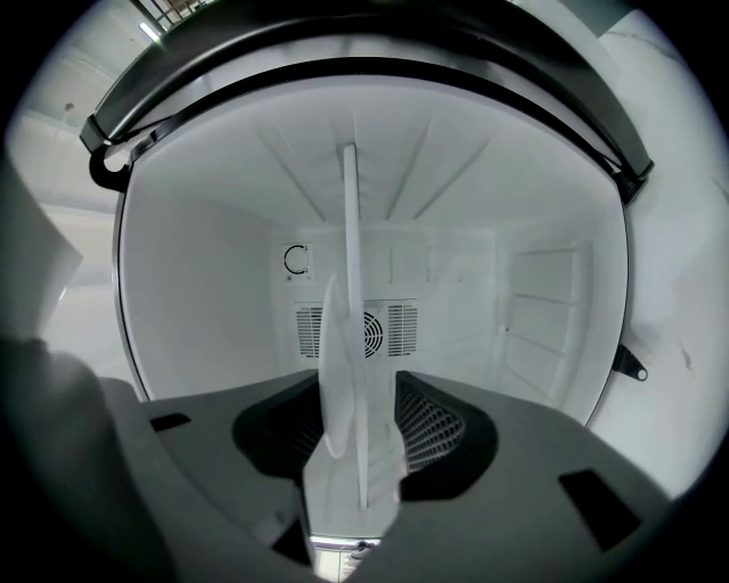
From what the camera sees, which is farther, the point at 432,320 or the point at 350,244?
the point at 432,320

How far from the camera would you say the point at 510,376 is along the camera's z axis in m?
0.228

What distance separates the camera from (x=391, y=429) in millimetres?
277

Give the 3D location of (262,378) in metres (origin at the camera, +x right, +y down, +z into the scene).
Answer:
(-0.152, 0.133, 0.216)

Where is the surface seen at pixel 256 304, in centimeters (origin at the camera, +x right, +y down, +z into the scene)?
(-15.4, 2.3, 22.1)

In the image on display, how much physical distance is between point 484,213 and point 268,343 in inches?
14.46

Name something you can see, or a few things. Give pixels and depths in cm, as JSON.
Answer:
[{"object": "fan grille", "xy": [371, 329], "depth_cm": 27.3}, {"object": "white shelf", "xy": [350, 228], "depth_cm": 10.2}]

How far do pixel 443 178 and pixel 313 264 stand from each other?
0.671 feet

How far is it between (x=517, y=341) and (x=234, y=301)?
41.6cm

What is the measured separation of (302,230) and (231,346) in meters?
0.186

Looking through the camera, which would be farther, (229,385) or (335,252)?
(335,252)

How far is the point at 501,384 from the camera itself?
0.249 m

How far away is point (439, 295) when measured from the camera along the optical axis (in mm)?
270

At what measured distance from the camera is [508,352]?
24.2 centimetres

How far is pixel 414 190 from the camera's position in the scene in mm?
150

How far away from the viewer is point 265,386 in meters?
0.061

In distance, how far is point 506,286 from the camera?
249 millimetres

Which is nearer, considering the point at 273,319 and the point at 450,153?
the point at 450,153
